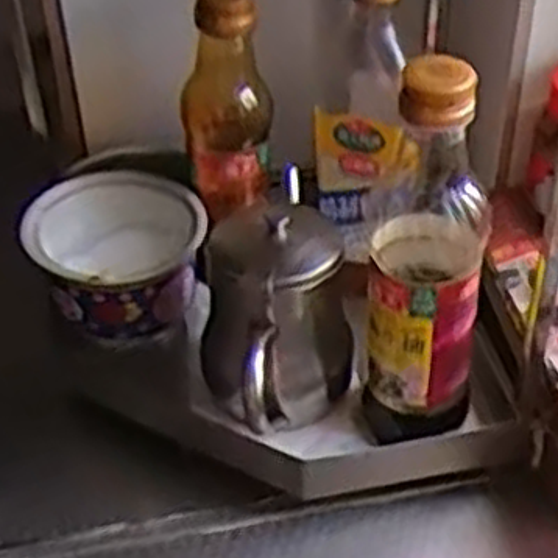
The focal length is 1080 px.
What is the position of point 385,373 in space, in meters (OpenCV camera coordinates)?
(0.069, 0.061, 0.694)

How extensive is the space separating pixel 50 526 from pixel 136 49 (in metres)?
0.386

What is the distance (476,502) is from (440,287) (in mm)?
203

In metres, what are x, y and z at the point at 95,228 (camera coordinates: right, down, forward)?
(-0.138, -0.037, 0.851)

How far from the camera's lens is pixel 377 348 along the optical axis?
0.688 meters

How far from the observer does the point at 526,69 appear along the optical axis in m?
0.744

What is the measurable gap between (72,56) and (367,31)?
0.269m

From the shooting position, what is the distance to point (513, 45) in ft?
2.416

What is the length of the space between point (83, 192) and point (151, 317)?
11.8 cm

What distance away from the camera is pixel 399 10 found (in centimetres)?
73.5

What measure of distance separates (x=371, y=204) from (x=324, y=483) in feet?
0.690

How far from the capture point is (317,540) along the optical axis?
2.343 feet

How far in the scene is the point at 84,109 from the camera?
0.959 metres

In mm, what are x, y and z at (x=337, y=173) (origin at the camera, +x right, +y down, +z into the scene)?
(43, -76, 796)

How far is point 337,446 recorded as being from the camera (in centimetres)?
71.4

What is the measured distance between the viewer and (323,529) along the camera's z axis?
0.721 metres

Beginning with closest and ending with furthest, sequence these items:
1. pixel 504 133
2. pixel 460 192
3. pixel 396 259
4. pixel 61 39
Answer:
pixel 460 192
pixel 396 259
pixel 504 133
pixel 61 39

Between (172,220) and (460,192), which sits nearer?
(460,192)

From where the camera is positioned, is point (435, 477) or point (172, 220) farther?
point (172, 220)

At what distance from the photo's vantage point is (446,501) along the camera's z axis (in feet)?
2.434

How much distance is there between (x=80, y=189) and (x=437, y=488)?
34.7 cm

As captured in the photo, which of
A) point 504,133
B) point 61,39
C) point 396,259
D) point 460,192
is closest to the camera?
point 460,192

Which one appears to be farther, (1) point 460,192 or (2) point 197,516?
(2) point 197,516
